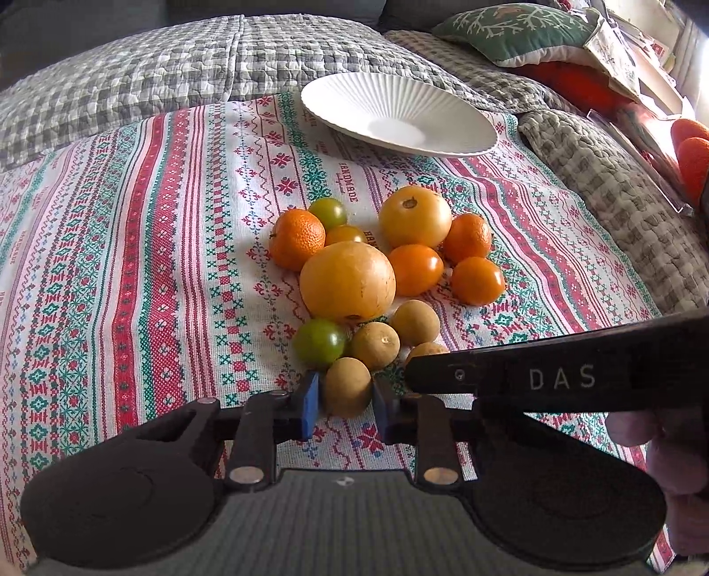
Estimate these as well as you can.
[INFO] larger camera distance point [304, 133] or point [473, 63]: point [473, 63]
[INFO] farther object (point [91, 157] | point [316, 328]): point [91, 157]
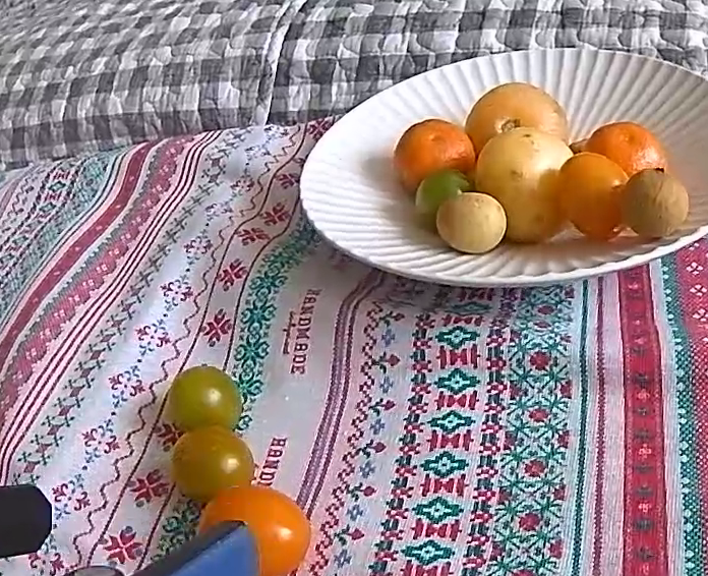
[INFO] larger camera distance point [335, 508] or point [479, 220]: point [479, 220]
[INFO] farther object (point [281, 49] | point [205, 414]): point [281, 49]
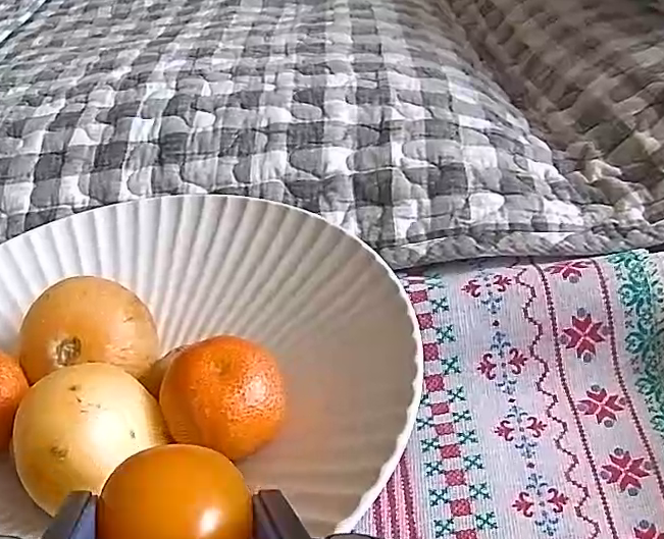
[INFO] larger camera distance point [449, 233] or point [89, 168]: point [89, 168]
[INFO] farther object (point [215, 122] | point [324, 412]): point [215, 122]
